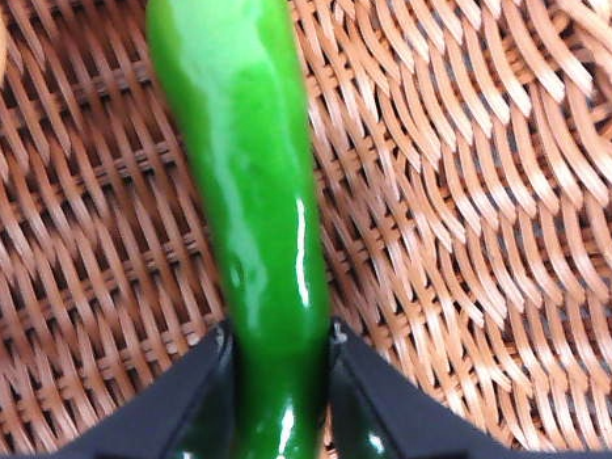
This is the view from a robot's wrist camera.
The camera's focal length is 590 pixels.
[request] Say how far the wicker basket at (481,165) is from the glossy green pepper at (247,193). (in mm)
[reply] 69
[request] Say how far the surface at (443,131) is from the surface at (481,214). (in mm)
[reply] 23
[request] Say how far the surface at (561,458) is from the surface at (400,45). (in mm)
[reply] 116
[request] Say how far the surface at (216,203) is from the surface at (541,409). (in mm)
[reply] 102
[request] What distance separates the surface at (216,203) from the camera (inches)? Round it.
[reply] 4
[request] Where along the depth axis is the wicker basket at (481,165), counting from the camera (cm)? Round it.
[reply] 15
